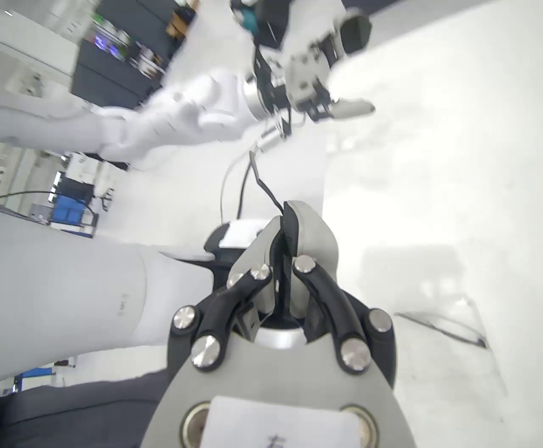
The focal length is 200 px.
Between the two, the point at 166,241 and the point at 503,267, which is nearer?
the point at 503,267

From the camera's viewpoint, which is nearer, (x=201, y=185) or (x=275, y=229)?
(x=275, y=229)

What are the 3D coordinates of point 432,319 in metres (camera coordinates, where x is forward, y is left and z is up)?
(0.238, -0.176, -0.122)

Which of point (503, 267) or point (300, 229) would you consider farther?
point (503, 267)

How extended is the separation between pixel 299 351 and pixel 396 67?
44.1 centimetres

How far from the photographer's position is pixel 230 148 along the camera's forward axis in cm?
190.3

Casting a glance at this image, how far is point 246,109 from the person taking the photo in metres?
0.30

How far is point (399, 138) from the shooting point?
30.6 centimetres

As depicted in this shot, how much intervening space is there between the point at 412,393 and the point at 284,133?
1492 millimetres

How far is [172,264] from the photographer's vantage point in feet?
1.50

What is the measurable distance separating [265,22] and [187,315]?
0.824ft

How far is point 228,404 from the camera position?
5.0cm

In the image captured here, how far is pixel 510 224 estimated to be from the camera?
0.21 metres

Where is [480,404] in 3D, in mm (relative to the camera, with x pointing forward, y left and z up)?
(193, -205, -198)

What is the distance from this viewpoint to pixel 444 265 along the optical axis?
243mm

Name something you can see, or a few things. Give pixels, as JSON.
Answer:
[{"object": "fine dark strand", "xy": [446, 333]}, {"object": "thin black plastic zip tie", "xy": [264, 186]}]

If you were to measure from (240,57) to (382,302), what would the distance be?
8.807 feet

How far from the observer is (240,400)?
5.1cm
